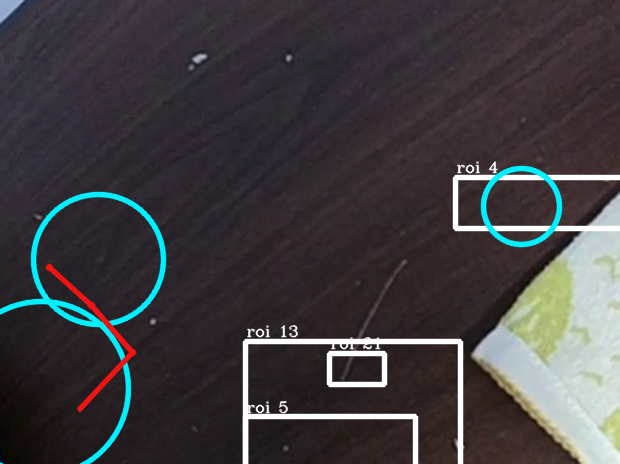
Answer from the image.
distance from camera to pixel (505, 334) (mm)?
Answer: 228 mm
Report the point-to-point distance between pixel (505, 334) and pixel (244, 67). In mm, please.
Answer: 191 mm
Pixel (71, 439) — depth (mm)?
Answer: 303 mm
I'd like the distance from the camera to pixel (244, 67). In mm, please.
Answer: 332 mm
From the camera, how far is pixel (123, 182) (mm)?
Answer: 339 mm
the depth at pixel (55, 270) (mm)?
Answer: 340 mm
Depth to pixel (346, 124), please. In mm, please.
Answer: 297 mm
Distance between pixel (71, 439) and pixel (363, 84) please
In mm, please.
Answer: 224 mm
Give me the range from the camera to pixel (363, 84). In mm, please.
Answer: 300 mm
